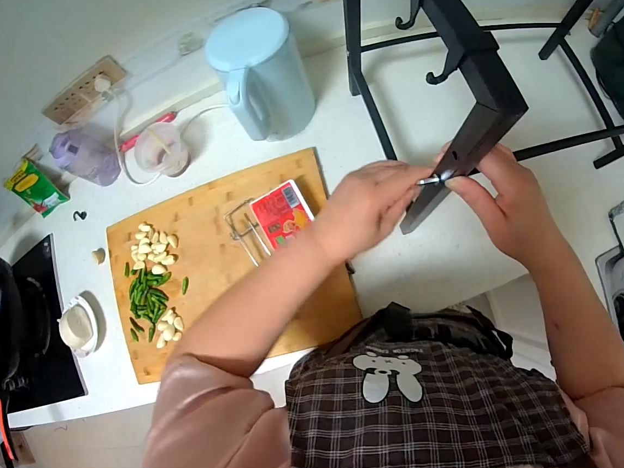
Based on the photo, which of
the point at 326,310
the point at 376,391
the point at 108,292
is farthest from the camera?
the point at 108,292

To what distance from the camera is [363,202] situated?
30.4cm

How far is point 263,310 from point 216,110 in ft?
1.668

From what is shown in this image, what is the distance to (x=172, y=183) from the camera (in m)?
0.682

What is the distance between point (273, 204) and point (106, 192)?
45.7 cm

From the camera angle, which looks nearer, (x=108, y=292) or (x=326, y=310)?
(x=326, y=310)

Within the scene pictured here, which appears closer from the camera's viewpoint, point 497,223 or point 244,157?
point 497,223

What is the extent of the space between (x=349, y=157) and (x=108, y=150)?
568 millimetres

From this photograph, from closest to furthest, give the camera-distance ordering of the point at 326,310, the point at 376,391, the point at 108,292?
the point at 376,391
the point at 326,310
the point at 108,292

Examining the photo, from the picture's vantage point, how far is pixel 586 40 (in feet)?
1.985

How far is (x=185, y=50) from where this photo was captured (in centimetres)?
55.6

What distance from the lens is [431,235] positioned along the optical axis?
22.48 inches

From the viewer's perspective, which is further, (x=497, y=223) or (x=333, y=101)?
(x=333, y=101)

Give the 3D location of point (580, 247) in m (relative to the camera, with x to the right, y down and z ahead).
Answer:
(0.553, 0.020, 0.535)

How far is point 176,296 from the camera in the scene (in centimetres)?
60.9

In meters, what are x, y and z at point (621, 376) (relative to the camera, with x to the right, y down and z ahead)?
(0.297, 0.137, 0.199)

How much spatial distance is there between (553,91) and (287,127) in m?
0.633

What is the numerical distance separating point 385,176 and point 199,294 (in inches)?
17.36

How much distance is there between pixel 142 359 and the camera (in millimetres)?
603

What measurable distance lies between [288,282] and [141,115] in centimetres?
57.3

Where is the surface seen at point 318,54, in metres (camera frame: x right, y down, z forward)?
(0.001, -0.402, 0.677)

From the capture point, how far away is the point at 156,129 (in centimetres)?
59.7

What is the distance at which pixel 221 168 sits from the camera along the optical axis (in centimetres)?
66.6
